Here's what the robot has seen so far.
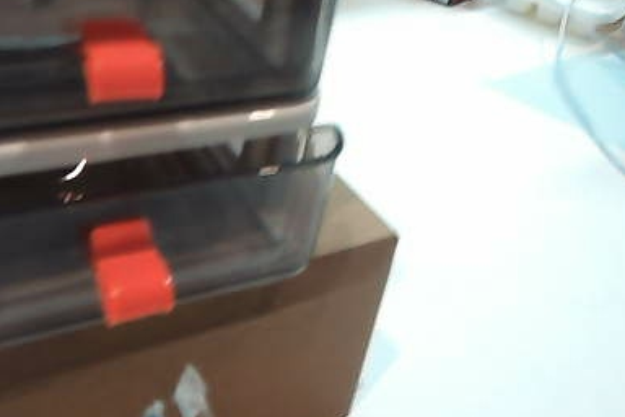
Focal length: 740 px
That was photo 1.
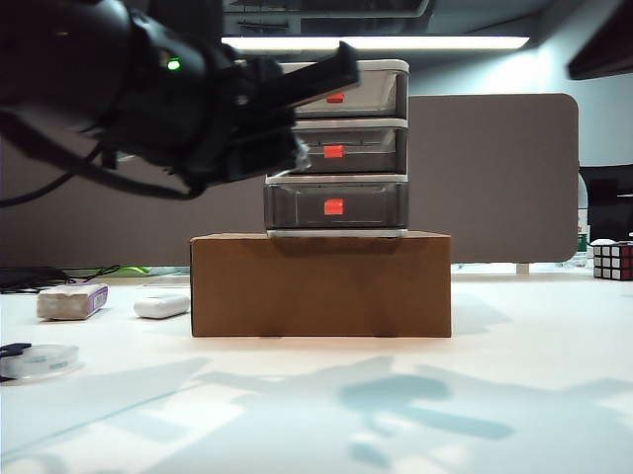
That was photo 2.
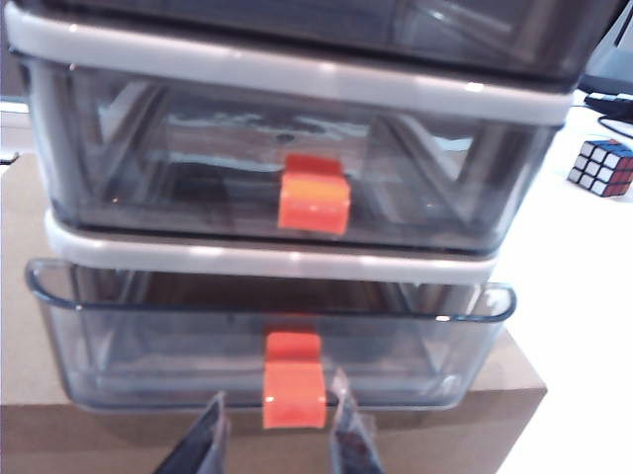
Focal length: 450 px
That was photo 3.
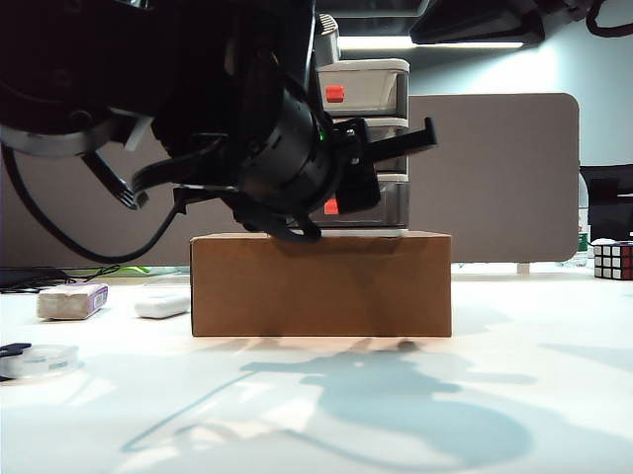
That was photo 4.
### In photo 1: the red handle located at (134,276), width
1.8 cm

